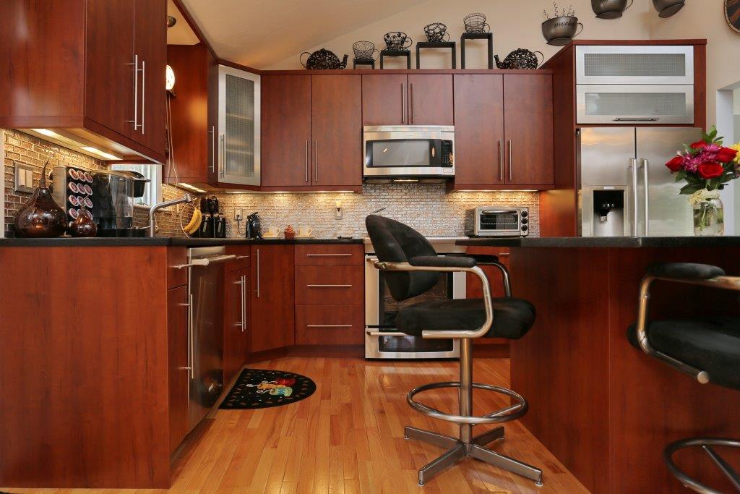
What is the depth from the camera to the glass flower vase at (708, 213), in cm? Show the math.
Edges: (708, 191), (708, 235)
Real span across the line of sight ≈ 14.9 cm
Span in pixels = 235 - 191 = 44 px
Focal length ≈ 460 px
Distance from the camera = focal length * real span / span in pixels = 460 * 14.9 / 44 = 155.8 cm
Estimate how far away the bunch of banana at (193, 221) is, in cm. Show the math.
Edges: (200, 210), (186, 234)
Real span across the line of sight ≈ 19.0 cm
Span in pixels = sqrt((200 - 186)^2 + (234 - 210)^2) = 28 px
Distance from the camera = focal length * real span / span in pixels = 460 * 19.0 / 28 = 312.1 cm
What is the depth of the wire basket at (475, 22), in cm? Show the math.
Edges: (463, 24), (488, 24)
Real span across the line of sight ≈ 22.5 cm
Span in pixels = 488 - 463 = 25 px
Distance from the camera = focal length * real span / span in pixels = 460 * 22.5 / 25 = 414.0 cm
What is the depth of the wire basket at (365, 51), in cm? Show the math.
Edges: (352, 49), (375, 49)
Real span across the line of sight ≈ 20.7 cm
Span in pixels = 375 - 352 = 23 px
Distance from the camera = focal length * real span / span in pixels = 460 * 20.7 / 23 = 414.0 cm
